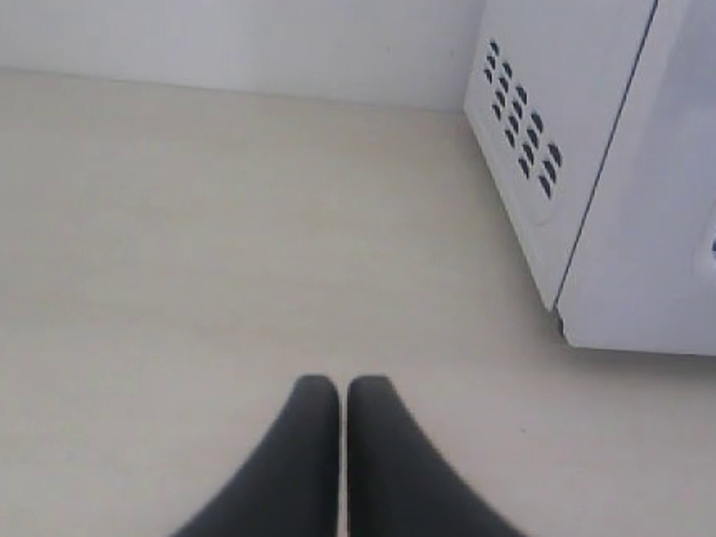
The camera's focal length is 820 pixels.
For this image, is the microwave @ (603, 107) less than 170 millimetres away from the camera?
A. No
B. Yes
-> A
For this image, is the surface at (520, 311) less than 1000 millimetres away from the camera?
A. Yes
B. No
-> A
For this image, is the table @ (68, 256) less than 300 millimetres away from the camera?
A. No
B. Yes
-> A
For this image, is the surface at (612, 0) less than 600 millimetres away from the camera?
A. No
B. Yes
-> B
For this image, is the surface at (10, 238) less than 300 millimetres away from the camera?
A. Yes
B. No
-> B
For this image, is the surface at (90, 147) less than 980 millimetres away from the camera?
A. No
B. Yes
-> B
